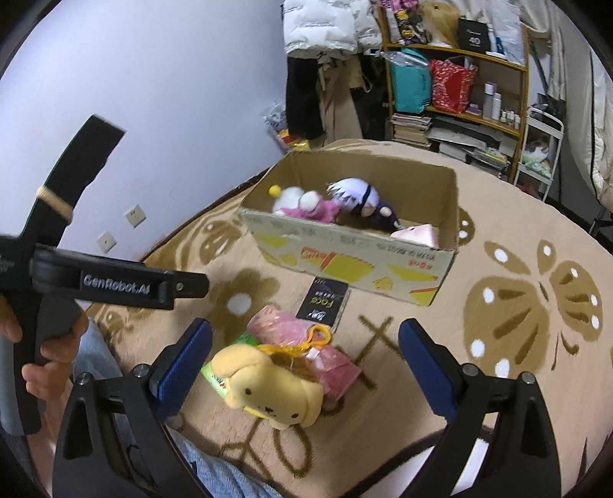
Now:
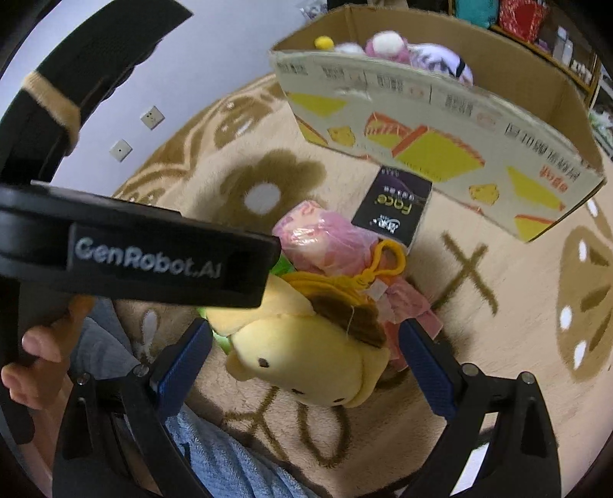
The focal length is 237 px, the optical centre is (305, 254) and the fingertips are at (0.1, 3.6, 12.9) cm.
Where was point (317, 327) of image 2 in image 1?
[275, 370]
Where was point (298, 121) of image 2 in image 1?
[260, 249]
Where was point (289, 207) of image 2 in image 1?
[257, 310]
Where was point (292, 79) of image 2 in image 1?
[254, 226]
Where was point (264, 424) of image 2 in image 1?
[251, 450]
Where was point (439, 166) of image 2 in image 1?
[349, 273]
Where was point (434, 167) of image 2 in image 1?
[347, 274]
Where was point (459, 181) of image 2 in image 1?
[364, 279]
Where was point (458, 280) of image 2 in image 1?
[372, 342]
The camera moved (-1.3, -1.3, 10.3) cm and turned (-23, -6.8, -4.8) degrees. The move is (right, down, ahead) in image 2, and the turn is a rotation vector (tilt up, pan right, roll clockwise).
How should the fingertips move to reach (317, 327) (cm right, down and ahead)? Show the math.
Same point in image 1: (275, 370)
Lens distortion: too large to triangulate
Estimated depth ≈ 9.8 cm
Right of the camera = (x − centre x) × depth / focal length = (317 − 305) × 9.8 / 237 = 0.5 cm
Down from the camera = (y − centre y) × depth / focal length = (327 − 254) × 9.8 / 237 = 3.0 cm
Offset = (right, down, depth) − fingertips = (0.5, 3.0, 9.8) − (0.1, 3.6, 12.9) = (0.4, -0.6, -3.1) cm
Between the fingers? maybe
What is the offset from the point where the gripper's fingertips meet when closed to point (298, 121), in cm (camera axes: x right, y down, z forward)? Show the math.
Same point in image 1: (260, 249)
Lens distortion: too large to triangulate
Estimated depth ≈ 19.4 cm
Right of the camera ≈ -0.7 cm
Down from the camera ≈ -12.2 cm
Offset = (right, down, depth) − fingertips = (-0.7, -12.2, 19.4) − (0.1, 3.6, 12.9) = (-0.8, -15.8, 6.5) cm
Between the fingers? no
